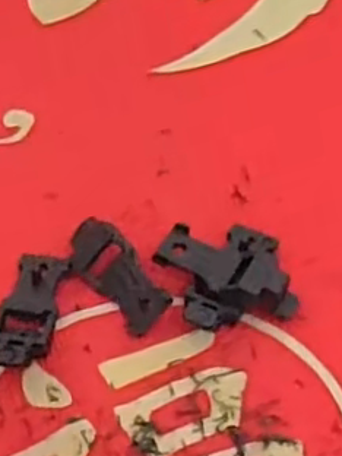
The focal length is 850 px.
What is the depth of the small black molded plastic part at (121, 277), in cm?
32.5
